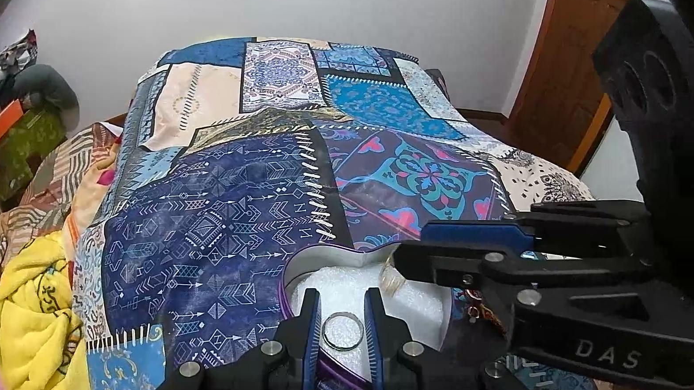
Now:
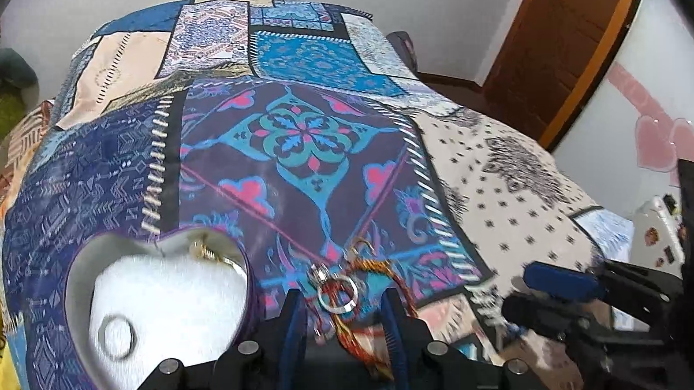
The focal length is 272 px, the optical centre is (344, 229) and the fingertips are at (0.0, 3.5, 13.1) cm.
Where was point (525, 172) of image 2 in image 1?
[571, 201]
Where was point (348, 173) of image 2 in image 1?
[466, 207]
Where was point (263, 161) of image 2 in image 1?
[410, 196]
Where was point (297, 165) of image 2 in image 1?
[434, 200]
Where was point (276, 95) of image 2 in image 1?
[396, 142]
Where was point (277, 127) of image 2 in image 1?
[411, 170]
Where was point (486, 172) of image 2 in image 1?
[545, 203]
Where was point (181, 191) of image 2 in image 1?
[347, 217]
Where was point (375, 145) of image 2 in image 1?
[476, 185]
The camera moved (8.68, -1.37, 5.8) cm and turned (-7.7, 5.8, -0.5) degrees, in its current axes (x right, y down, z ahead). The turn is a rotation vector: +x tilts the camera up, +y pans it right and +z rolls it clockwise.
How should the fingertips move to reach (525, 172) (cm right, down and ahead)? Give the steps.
Same point in image 1: (571, 201)
Lens distortion: too large to triangulate
Estimated depth ≈ 20.5 cm
Right of the camera ≈ 16.6 cm
Down from the camera ≈ -5.2 cm
Offset = (right, down, depth) - fingertips = (16.6, -5.2, 20.5) - (0.0, 3.5, 13.1) = (16.6, -8.7, 7.4) cm
Between the fingers? no
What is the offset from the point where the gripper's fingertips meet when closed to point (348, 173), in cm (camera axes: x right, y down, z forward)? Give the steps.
Same point in image 1: (466, 207)
Lens distortion: too large to triangulate
Estimated depth ≈ 18.5 cm
Right of the camera = (x - centre x) * depth / focal length = (348 - 344) * 18.5 / 272 = 0.3 cm
Down from the camera = (y - centre y) * depth / focal length = (173 - 229) * 18.5 / 272 = -3.8 cm
Offset = (right, down, depth) - fingertips = (0.3, -3.8, 18.5) - (0.0, 3.5, 13.1) = (0.3, -7.3, 5.4) cm
Between the fingers? no
